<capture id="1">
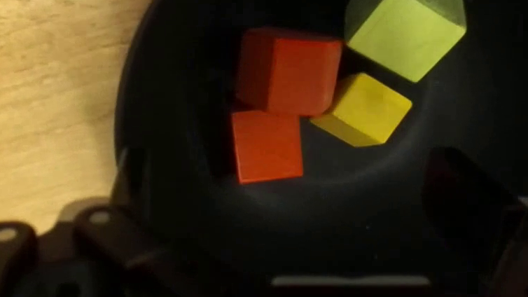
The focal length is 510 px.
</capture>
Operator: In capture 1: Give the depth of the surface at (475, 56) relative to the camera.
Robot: The distance between the camera and the surface at (475, 56) comes out to 22.1 cm.
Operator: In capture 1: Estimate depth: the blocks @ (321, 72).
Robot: The camera is separated from the blocks @ (321, 72) by 18.1 cm.
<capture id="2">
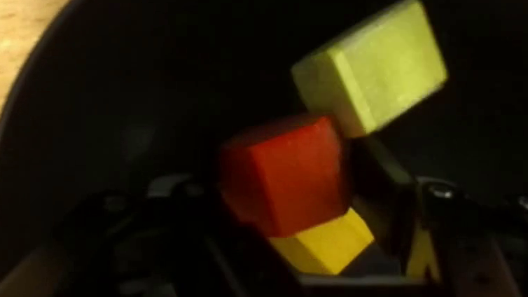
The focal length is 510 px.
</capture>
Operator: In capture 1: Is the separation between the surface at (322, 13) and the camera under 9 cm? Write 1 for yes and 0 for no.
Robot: 0
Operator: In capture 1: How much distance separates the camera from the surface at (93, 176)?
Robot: The distance between the lens and the surface at (93, 176) is 23.0 cm.
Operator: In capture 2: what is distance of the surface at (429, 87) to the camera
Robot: Looking through the camera, the surface at (429, 87) is about 16.1 cm away.
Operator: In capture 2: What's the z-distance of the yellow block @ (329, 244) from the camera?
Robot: The distance between the lens and the yellow block @ (329, 244) is 19.0 cm.
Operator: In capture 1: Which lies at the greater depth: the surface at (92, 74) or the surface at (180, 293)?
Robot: Ranking the surface at (92, 74) and the surface at (180, 293) by depth, the farther comes out as the surface at (92, 74).
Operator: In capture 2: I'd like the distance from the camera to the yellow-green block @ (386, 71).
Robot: The distance from the camera to the yellow-green block @ (386, 71) is 15.4 cm.
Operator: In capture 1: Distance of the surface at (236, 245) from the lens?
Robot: The surface at (236, 245) appears at a camera distance of 22.1 cm.
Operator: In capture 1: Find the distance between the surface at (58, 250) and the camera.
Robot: The surface at (58, 250) appears at a camera distance of 10.7 cm.
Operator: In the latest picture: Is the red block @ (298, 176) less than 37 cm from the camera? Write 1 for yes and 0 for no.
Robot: 1
